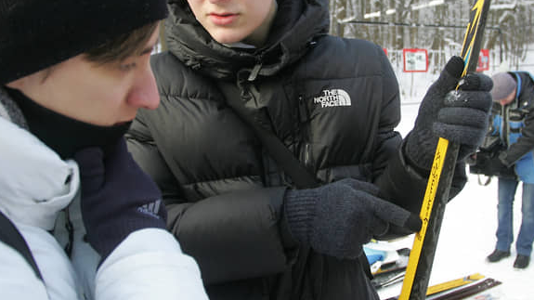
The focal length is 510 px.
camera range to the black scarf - 65.4 cm
